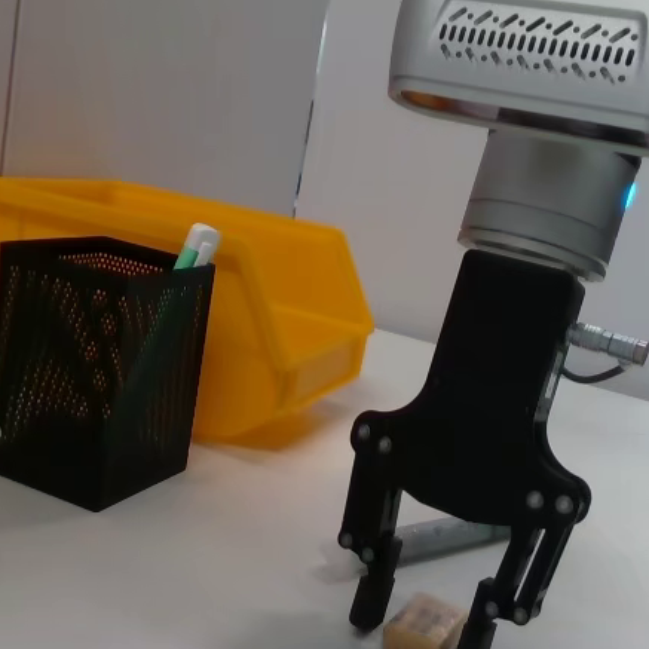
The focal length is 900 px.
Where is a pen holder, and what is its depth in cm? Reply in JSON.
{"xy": [100, 328], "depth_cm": 39.6}
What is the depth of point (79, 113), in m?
0.618
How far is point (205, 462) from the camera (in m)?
0.489
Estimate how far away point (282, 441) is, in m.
0.543
